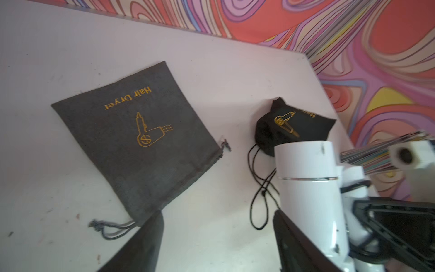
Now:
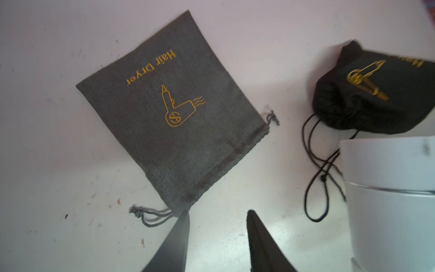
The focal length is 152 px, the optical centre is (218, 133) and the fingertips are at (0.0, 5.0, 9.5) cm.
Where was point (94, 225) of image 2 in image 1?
[43, 242]
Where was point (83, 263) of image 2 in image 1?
out of view
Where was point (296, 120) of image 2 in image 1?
[243, 148]
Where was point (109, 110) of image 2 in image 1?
[84, 128]
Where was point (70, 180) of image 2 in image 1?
[24, 194]
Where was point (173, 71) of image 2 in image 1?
[148, 103]
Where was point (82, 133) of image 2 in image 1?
[49, 148]
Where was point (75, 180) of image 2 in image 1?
[31, 195]
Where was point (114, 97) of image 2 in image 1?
[90, 118]
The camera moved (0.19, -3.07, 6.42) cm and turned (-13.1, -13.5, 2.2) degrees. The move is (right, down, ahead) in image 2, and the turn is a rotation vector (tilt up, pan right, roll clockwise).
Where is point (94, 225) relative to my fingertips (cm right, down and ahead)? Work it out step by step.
In image 1: (43, 242)
Lens distortion: small
Corrected for the turn = (43, 242) rotated by (13.1, 13.5, -2.2) degrees = (125, 186)
Disparity in y = 186 - 225 = -39 px
Pixels from centre = 186 - 133 = 53 px
Depth = (focal length · move down - pixels from centre · move ahead) / disparity = (152 · (-3.07) - 53 · 6.42) / (-39) = (-466.64 - 340.26) / (-39) = -806.9 / (-39) = 20.7 cm
Right of the camera ≈ -16.9 cm
Down from the camera ≈ 11.7 cm
Offset = (right, down, depth) - fingertips = (-16.9, 11.7, 20.7) - (0.0, 5.0, 9.5) = (-16.9, 6.7, 11.2) cm
Between the fingers? no
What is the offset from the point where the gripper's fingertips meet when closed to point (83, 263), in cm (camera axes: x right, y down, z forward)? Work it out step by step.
In image 1: out of view, so can't triangulate
Estimated depth ≈ 20.0 cm
Right of the camera ≈ -17.8 cm
Down from the camera ≈ 16.0 cm
Offset = (right, down, depth) - fingertips = (-17.8, 16.0, 20.0) - (0.0, 5.0, 9.5) = (-17.8, 11.0, 10.5) cm
Between the fingers? no
